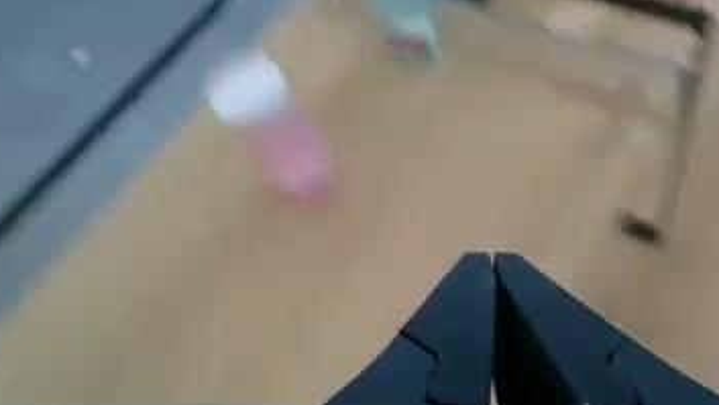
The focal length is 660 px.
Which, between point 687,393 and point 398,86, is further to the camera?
point 398,86

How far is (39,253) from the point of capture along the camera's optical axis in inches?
65.39

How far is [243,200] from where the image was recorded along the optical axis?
0.288m

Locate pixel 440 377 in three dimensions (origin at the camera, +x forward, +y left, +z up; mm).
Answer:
(65, -8, -17)

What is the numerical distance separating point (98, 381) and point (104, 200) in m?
1.537

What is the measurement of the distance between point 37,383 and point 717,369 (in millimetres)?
319

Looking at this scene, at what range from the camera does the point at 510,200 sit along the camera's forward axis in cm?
25.2

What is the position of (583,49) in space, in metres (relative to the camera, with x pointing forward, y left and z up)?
(0.279, -0.099, 0.067)

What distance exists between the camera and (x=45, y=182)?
180.3cm

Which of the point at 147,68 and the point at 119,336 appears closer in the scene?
the point at 119,336

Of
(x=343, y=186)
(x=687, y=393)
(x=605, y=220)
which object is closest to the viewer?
(x=687, y=393)

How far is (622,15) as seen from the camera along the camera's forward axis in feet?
1.551

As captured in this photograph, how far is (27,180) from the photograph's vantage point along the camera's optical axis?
71.82 inches

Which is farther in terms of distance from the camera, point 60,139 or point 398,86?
point 60,139

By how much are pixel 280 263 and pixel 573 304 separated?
19.4 cm

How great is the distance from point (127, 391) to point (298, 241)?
0.083m

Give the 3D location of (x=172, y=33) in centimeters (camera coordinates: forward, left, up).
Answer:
(200.1, 54.9, 50.3)

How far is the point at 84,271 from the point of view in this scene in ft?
0.952

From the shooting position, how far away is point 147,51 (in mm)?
1982

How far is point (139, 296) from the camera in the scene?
10.87 inches

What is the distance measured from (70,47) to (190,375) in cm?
208.1

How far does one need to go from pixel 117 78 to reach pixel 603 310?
1.839 m

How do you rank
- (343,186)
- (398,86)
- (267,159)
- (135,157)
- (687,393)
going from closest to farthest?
(687,393)
(267,159)
(343,186)
(398,86)
(135,157)
